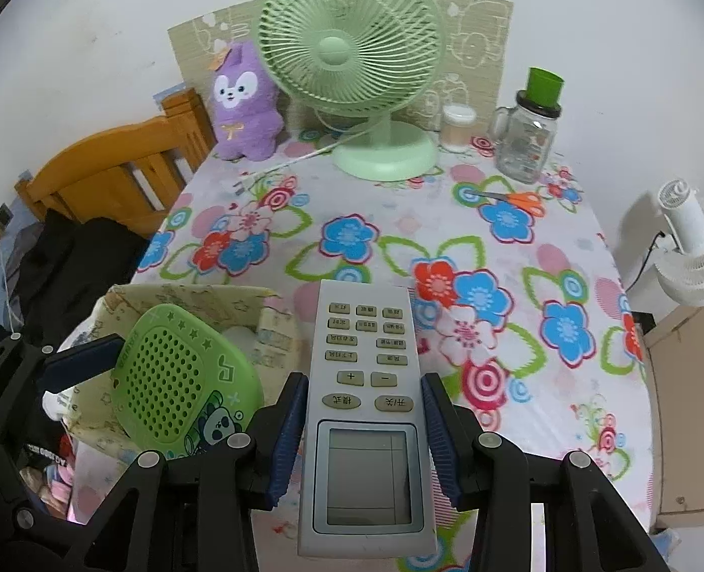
How far is it from the surface at [402, 521] over to the surface at [463, 142]?
1. 353 mm
2. 793 mm
3. 1188 mm
4. 529 mm

4.

Could you check if the surface at [463, 142] is closer to the camera than 300 mm?
1. No
2. Yes

1.

What's the distance from my viewpoint to the surface at [402, 521]?
1. 50 mm
2. 77 mm

2.

For this photo, is the surface at [538, 158] or the surface at [577, 162] closer to the camera?
1. the surface at [577, 162]
2. the surface at [538, 158]

2.

How far is the surface at [251, 107] from where the picture was taken?
1. 786 mm
2. 2618 mm
3. 431 mm
4. 1435 mm

3.

